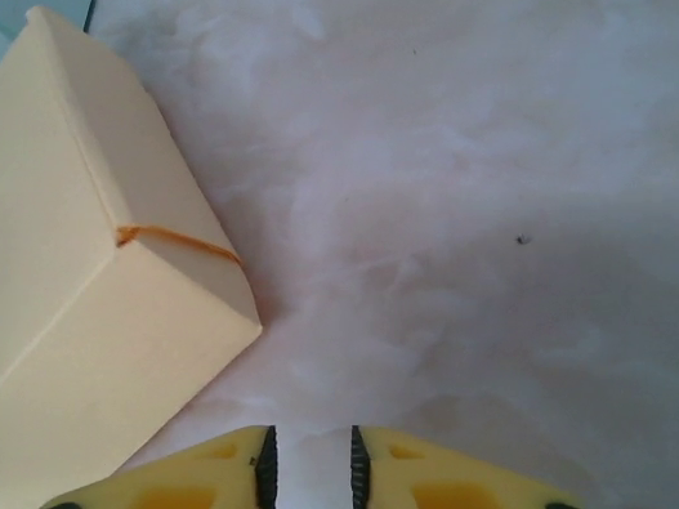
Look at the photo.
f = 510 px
1. Less than 210 millimetres from the camera: is that where the table at <478, 137> is? Write 1 for yes and 0 for no.
1
2. Which of the spot at <263, 94> and the spot at <245, 322> is at the front, depth-wise?
spot at <245, 322>
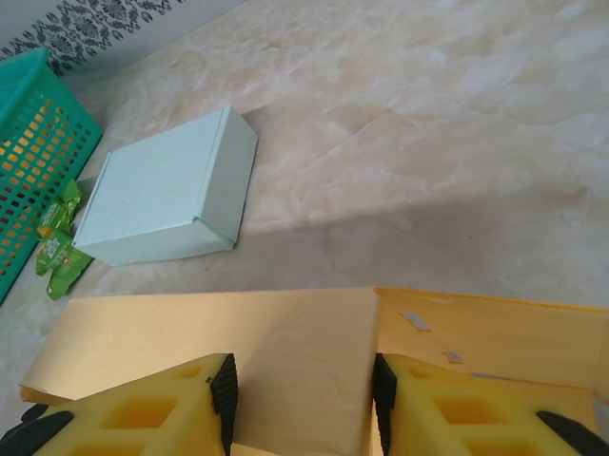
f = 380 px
3. Less than 590 millimetres from the camera: is that where the spot at <10, 334> is? Write 1 for yes and 0 for no.
1
4. Which of the orange box panel at <300, 352> and the spot at <284, 89> is at the front, depth-wise?
orange box panel at <300, 352>
